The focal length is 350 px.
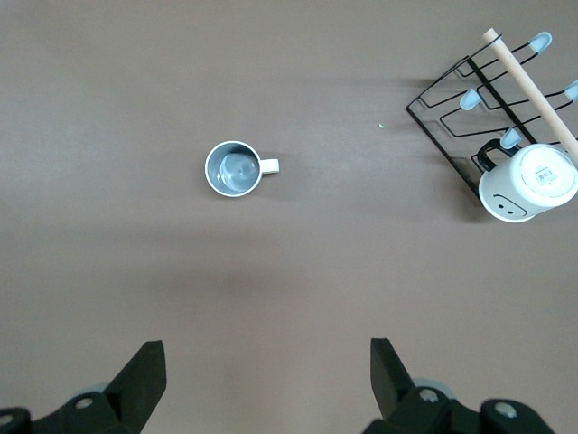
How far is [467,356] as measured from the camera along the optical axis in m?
0.634

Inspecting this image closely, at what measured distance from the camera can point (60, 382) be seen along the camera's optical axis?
2.125 feet

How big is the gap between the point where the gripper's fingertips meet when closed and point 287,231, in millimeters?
455

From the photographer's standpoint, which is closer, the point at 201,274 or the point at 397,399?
the point at 397,399

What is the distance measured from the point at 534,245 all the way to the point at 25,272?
913 mm

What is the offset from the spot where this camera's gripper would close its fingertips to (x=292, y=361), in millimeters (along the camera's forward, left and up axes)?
(476, -12, -202)

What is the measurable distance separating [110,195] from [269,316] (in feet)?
1.161

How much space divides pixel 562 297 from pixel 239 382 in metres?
0.604

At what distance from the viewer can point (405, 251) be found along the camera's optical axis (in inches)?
24.32

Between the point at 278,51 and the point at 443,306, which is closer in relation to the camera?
the point at 278,51

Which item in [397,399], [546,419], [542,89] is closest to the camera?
[397,399]

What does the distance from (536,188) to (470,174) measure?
167mm

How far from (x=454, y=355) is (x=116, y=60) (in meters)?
0.793

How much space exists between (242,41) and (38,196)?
1.475 ft

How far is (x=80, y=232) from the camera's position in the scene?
620mm

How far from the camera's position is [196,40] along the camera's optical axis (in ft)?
1.921

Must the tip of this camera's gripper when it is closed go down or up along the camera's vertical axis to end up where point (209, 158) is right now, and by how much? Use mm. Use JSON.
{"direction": "up", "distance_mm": 150}

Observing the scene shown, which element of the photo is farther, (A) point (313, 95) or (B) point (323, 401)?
(B) point (323, 401)

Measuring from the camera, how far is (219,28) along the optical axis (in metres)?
0.583

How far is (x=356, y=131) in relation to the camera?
0.598 m

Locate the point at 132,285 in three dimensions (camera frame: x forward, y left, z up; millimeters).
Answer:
(629, 287, -121)

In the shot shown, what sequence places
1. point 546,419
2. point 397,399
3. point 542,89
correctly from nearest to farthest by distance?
1. point 397,399
2. point 542,89
3. point 546,419

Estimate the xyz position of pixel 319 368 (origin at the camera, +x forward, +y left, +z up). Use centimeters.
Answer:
(64.0, -5.1, -27.5)

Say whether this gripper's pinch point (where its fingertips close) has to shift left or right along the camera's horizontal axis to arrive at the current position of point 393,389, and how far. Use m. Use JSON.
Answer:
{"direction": "right", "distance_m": 0.045}

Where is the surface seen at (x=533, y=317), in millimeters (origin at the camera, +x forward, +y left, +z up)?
(626, -438, -180)

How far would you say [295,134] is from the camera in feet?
1.969

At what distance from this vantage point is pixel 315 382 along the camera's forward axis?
643 millimetres
